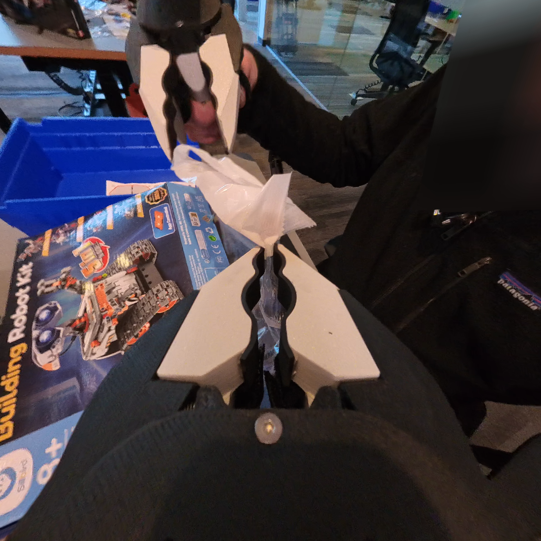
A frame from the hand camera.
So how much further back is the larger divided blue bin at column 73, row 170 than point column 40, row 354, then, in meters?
Roughly 0.229 metres

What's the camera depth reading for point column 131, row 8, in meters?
Roughly 1.316 metres

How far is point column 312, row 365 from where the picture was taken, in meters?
Roughly 0.066 metres

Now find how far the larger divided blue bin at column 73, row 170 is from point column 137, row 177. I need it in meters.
Roughly 0.121 metres

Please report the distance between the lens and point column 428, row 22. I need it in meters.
Roughly 1.962 metres

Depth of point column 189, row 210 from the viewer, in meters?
Roughly 0.316 metres

